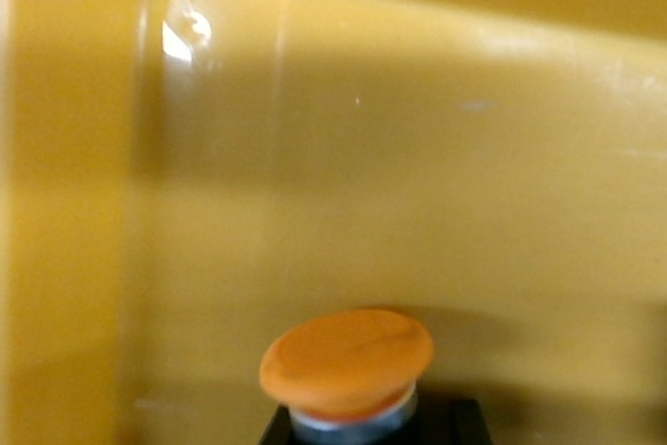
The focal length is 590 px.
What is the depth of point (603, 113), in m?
0.133
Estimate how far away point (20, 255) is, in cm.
13.3
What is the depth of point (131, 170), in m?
0.151
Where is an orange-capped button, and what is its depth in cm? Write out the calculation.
Location: (345, 365)
Edge pixels: (260, 383), (433, 351)
Span in pixels = sqrt((433 - 260)^2 + (383 - 351)^2) = 176 px
True span: about 3.8 cm
Depth = focal length * true span / span in pixels = 590 * 3.8 / 176 = 12.7 cm
